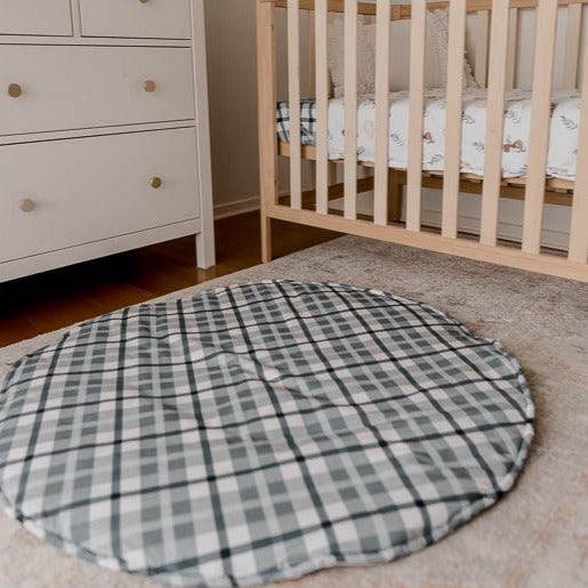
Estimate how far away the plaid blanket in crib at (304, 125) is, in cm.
196.6
